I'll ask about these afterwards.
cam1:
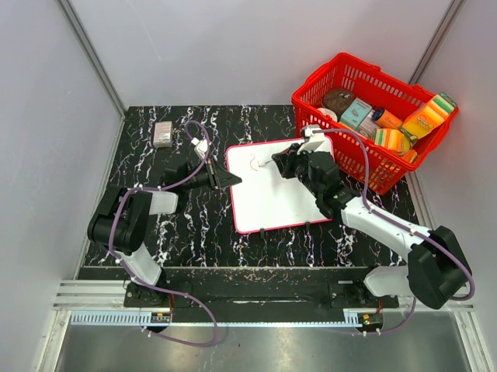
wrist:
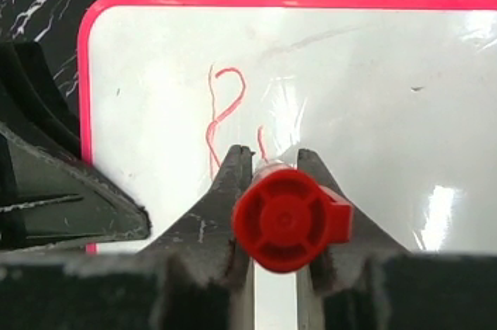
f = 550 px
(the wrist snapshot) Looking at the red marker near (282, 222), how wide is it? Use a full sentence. The width across the red marker near (282, 222) works out to 0.6 in.
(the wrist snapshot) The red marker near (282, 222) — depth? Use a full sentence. The red marker near (282, 222) sits 3.2 in from the camera.
